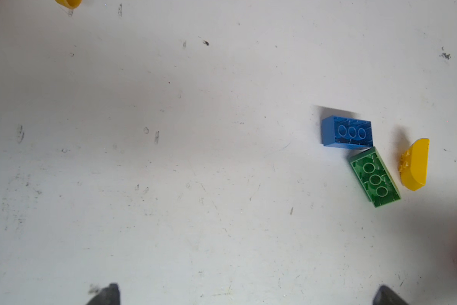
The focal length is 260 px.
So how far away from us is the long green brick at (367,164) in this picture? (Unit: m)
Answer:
0.320
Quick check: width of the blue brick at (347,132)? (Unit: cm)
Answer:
3.5
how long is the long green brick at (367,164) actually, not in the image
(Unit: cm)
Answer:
6.8
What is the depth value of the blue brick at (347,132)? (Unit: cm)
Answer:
31.0
